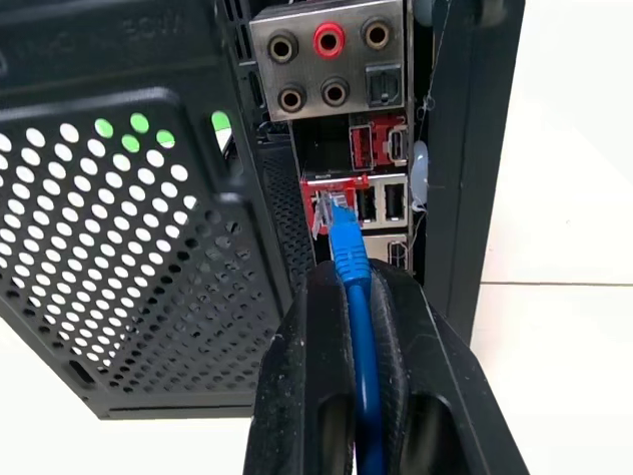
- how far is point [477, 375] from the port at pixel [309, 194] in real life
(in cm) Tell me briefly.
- Just about 7.3 cm.
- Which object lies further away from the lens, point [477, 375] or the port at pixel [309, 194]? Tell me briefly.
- The port at pixel [309, 194], by depth.
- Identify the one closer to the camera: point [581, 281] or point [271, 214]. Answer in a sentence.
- The closer one is point [271, 214].
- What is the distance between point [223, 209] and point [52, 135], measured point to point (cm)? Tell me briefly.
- roughly 5.1 cm
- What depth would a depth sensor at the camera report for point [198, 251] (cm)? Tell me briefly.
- Looks like 13.1 cm.
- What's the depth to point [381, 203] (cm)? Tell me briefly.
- Approximately 12.3 cm.
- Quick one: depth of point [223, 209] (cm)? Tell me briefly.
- Around 12.1 cm.
